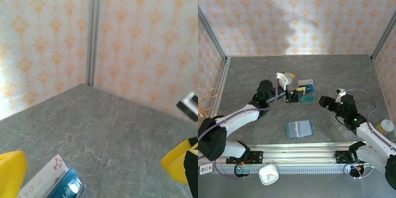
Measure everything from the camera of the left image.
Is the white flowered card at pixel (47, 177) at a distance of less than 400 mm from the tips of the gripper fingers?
Yep

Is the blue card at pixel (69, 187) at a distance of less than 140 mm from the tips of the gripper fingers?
Nope

